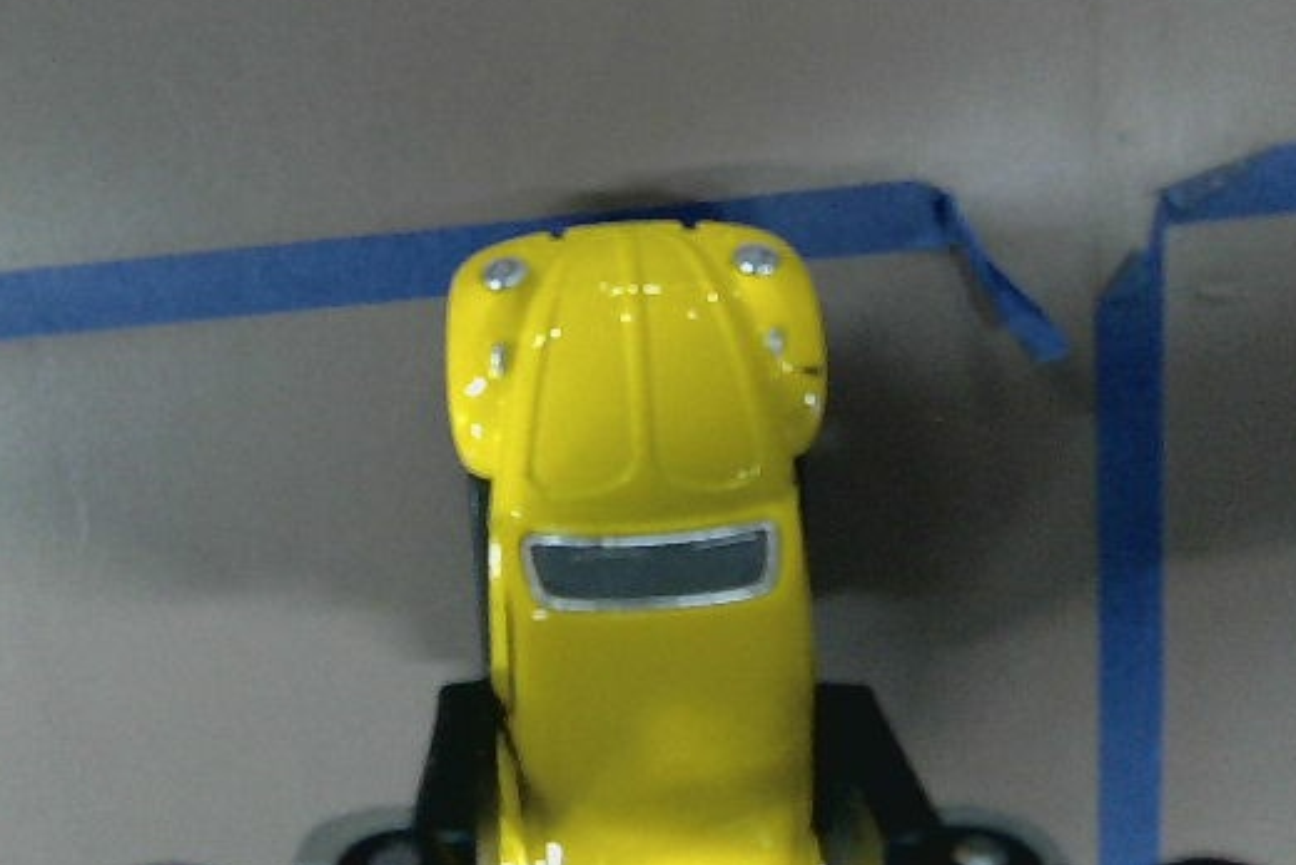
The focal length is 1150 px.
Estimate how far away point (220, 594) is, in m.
0.182
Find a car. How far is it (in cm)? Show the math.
Location: (649, 572)
Opposite edges: (482, 570), (806, 570)
Span in the image = 806 - 482 = 324 px
Physical span: about 3.8 cm
Distance = focal length * physical span / span in the image = 1150 * 3.8 / 324 = 13.5 cm
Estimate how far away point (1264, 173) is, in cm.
16.5
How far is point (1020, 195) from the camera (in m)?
0.167
